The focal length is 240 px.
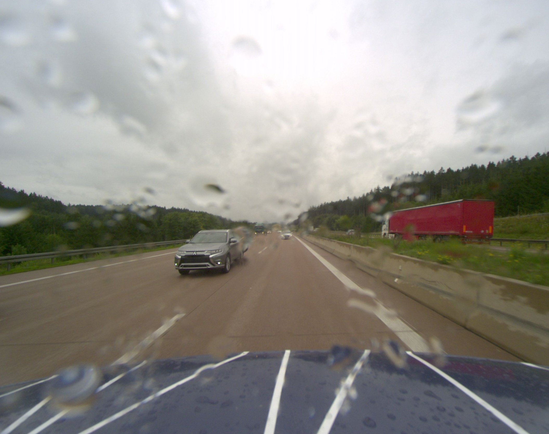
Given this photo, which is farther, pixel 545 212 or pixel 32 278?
pixel 545 212

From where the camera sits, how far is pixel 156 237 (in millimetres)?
81122

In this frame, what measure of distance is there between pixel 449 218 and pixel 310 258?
15.2m

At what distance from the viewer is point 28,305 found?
6204 mm

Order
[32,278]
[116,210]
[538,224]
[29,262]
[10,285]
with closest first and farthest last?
[10,285] → [32,278] → [29,262] → [538,224] → [116,210]

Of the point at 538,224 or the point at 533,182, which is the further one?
the point at 533,182

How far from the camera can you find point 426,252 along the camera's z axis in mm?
7110

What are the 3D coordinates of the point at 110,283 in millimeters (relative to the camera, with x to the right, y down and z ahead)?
(-5704, 2366, 8522)

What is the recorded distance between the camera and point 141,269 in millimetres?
11783

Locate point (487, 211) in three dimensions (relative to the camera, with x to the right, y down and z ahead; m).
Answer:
(16.75, -0.40, 17.60)

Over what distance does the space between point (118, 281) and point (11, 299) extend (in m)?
3.59

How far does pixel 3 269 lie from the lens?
5.42 m

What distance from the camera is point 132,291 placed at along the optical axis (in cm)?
717

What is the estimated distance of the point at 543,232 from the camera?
22.6 metres

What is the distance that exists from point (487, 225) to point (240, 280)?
18572 millimetres

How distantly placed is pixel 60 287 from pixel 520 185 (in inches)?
2173

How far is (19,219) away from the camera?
177 feet

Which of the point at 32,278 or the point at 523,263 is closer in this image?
the point at 523,263

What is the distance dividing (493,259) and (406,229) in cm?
2481

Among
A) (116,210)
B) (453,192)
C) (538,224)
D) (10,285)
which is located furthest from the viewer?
(116,210)

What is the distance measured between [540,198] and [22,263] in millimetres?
55185

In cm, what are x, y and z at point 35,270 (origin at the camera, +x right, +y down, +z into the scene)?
(-1168, 269, 1220)

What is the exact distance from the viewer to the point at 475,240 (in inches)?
681
